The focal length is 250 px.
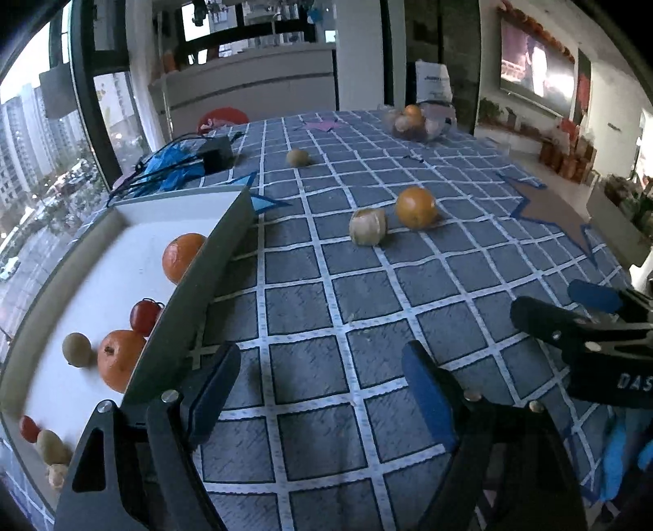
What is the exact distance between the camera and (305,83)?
3.881ft

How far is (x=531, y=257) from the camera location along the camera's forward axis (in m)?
0.16

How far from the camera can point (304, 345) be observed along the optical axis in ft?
0.43

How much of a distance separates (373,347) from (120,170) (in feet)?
4.85

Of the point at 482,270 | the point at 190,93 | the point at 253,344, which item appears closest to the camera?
the point at 253,344

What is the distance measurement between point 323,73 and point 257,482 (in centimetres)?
171.7

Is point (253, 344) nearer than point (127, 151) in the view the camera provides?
Yes

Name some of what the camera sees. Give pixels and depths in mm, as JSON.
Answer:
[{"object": "red fruit", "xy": [145, 317], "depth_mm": 127}, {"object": "small brown fruit", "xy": [297, 157], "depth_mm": 284}, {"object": "white tray", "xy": [192, 294], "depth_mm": 136}, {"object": "pale papery fruit", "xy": [367, 227], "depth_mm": 170}]

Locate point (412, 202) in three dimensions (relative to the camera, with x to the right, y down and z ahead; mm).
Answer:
(71, -59, 178)

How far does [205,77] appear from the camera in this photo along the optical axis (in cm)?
100.0

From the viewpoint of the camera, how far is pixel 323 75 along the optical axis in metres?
1.16

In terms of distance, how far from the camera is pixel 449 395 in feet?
0.23

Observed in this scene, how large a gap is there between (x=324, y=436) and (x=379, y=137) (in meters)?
0.43

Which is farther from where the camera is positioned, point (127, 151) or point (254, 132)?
point (127, 151)

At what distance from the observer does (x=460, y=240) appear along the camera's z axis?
18.1cm

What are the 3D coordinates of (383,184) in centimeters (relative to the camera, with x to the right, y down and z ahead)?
(6.8, -10.2, 25.0)

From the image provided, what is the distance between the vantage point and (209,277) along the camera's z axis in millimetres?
154

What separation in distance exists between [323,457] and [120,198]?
457mm
